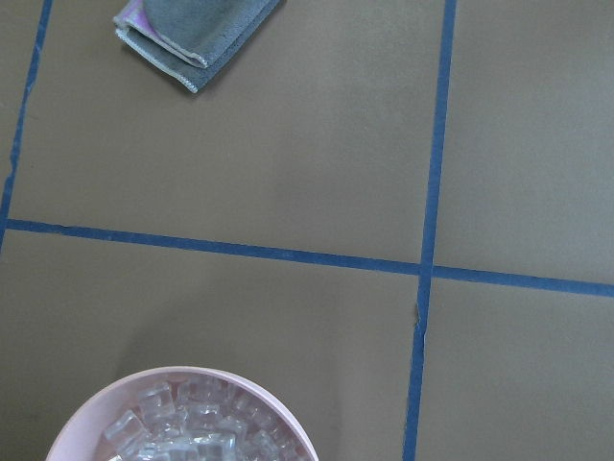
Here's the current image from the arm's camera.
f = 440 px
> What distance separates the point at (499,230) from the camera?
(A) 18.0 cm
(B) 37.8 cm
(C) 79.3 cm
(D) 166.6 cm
B
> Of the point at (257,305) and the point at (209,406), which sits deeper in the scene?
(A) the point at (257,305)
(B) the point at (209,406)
A
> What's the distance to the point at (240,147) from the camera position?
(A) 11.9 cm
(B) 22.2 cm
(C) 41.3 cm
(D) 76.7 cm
C
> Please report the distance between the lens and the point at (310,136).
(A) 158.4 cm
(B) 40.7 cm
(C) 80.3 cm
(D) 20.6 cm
B
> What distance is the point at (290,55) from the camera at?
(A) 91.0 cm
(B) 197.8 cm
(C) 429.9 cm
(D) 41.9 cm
D
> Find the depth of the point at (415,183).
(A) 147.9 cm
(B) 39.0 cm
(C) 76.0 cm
B
